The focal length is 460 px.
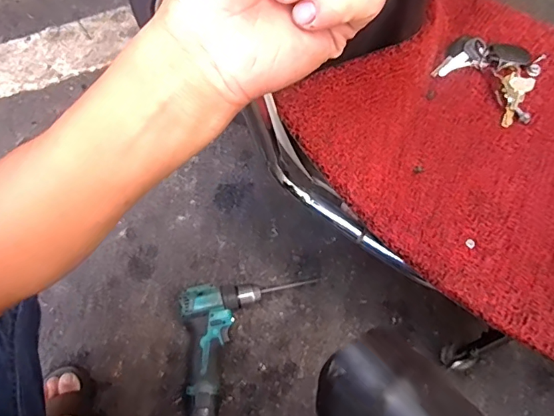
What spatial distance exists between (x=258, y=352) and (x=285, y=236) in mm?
213

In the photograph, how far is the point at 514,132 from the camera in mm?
582

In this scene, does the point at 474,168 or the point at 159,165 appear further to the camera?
the point at 474,168

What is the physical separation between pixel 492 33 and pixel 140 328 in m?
0.717

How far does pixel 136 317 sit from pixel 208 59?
2.246ft

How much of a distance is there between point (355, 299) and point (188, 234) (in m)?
0.327

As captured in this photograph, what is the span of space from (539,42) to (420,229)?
331mm

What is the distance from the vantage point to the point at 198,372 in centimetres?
72.4

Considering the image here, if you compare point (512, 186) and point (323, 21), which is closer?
point (323, 21)

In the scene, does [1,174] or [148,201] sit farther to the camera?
[148,201]

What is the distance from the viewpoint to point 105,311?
0.799 meters

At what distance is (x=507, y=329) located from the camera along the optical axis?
1.603 ft

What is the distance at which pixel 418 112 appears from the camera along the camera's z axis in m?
0.602

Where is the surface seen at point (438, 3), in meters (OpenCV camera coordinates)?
(0.228, -0.291, 0.655)

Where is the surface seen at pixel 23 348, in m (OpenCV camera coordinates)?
(-0.274, 0.151, 0.486)

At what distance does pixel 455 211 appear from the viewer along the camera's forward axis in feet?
1.793

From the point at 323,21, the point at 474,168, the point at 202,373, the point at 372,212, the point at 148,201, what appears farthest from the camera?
the point at 148,201

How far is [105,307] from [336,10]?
0.731 metres

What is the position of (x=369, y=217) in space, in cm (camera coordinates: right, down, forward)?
(10.0, 1.0, 50.5)

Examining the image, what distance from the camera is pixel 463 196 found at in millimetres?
553

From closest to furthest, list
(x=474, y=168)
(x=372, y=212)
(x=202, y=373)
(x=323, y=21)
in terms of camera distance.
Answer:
1. (x=323, y=21)
2. (x=372, y=212)
3. (x=474, y=168)
4. (x=202, y=373)

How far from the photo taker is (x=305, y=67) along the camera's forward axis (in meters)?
0.219

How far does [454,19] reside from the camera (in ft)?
2.144
